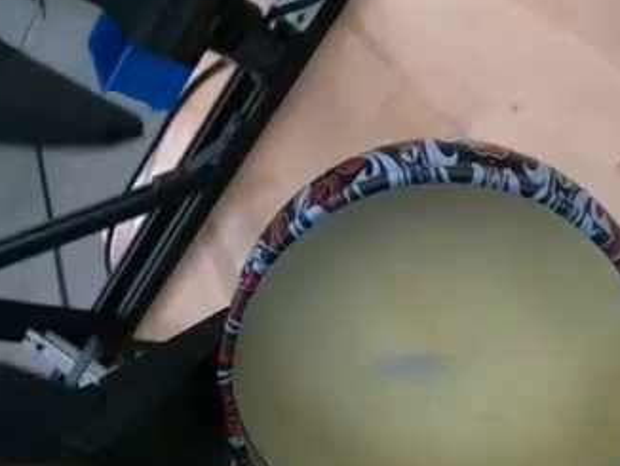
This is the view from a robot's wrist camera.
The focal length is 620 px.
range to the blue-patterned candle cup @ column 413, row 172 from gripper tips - 42 millimeters
